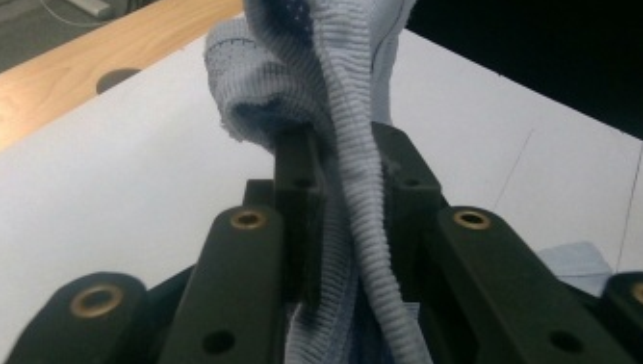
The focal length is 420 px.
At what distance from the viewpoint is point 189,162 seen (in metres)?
0.299

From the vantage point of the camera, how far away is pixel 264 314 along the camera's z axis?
2.26 inches

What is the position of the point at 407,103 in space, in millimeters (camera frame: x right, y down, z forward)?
(77, -71, 383)

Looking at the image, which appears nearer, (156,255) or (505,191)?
(156,255)

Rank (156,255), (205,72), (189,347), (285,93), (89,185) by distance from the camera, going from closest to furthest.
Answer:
(189,347)
(285,93)
(156,255)
(89,185)
(205,72)

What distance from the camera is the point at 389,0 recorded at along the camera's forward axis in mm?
107

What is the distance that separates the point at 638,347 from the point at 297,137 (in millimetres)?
78

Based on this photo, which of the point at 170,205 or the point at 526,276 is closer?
the point at 526,276

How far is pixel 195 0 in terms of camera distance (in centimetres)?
47.2

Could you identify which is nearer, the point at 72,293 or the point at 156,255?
the point at 72,293

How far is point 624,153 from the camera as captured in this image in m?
0.385

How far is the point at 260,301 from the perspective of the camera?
6.0 centimetres

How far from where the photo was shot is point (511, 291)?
0.062 m

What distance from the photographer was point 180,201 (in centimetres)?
27.7

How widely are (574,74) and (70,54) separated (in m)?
0.589

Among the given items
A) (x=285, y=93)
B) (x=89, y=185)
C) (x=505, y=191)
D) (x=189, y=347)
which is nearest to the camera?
(x=189, y=347)

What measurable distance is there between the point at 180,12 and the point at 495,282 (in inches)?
18.57

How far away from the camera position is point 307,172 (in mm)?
91

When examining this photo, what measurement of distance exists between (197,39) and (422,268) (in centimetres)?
36.4

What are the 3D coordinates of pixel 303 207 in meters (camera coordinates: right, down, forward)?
(-0.004, 0.005, 0.085)

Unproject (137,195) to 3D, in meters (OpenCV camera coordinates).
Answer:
(-0.123, 0.009, 0.274)

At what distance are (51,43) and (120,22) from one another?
3.900 feet

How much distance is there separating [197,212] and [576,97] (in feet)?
1.727
